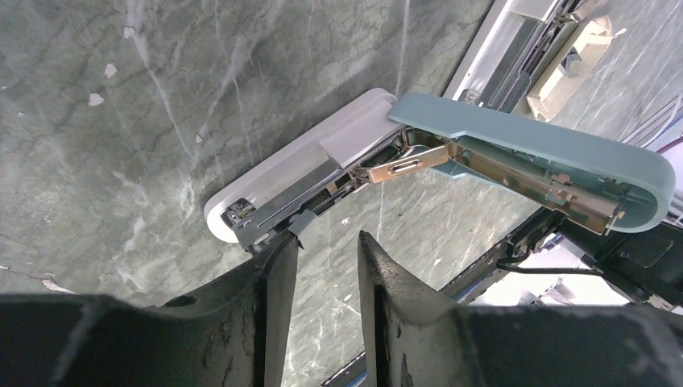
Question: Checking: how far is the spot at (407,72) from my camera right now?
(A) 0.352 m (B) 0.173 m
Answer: B

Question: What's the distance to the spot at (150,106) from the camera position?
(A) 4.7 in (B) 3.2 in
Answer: A

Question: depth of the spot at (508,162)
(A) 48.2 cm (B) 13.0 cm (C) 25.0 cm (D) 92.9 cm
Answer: B

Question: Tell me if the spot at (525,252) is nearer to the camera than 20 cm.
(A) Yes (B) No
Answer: B

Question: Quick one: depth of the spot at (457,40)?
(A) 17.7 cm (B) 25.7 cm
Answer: A

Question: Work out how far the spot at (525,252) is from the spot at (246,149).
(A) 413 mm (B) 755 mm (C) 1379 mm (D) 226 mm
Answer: A

